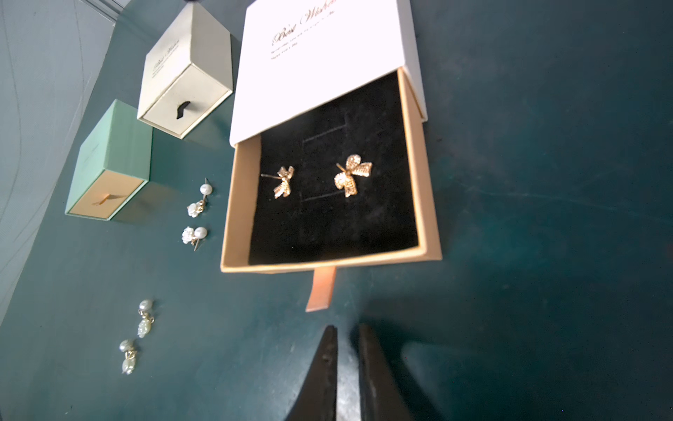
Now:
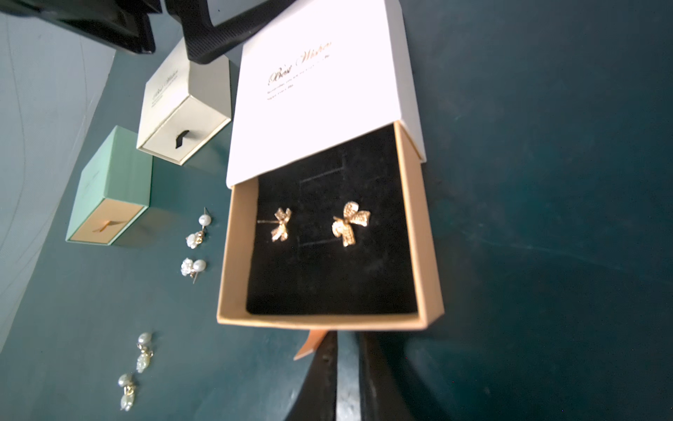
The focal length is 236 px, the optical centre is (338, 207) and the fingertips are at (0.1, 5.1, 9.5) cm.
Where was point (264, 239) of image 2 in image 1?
[267, 198]
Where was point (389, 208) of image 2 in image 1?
[391, 158]
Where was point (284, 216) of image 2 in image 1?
[286, 174]
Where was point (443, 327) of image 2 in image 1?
[439, 272]
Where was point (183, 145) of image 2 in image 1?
[184, 117]
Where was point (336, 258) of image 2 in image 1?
[338, 209]
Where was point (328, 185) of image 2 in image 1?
[330, 142]
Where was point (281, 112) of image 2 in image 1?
[286, 71]
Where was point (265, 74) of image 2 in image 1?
[269, 36]
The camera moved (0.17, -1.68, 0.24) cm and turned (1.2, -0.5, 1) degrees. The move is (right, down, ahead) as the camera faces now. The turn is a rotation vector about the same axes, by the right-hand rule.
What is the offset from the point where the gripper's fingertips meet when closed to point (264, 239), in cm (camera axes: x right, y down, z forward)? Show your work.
Same point in image 1: (267, 198)
Lens distortion: small, but non-square pixels can throw off triangulation
Estimated depth ≈ 12.0 cm
Right of the camera = (x - centre x) * depth / focal length = (264 - 338) * 12.0 / 236 = -3.8 cm
Down from the camera = (y - centre y) * depth / focal length = (239 - 207) * 12.0 / 236 = 1.6 cm
Offset = (right, down, depth) - fingertips = (-3.8, 1.6, 12.0) - (0.1, 5.1, 9.5) = (-3.9, -3.5, 2.5) cm
If I closed now, would that point be between the fingertips? no
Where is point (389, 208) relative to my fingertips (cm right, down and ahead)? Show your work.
Same point in image 1: (391, 158)
Lens distortion: small, but non-square pixels can throw off triangulation
Estimated depth ≈ 9.2 cm
Right of the camera = (x - centre x) * depth / focal length = (389 - 338) * 9.2 / 236 = 2.0 cm
Down from the camera = (y - centre y) * depth / focal length = (208 - 207) * 9.2 / 236 = 0.0 cm
Offset = (right, down, depth) - fingertips = (2.0, 0.0, 9.2) - (0.1, 5.1, 9.5) = (1.9, -5.1, -0.3) cm
If I closed now, would that point be between the fingertips? no
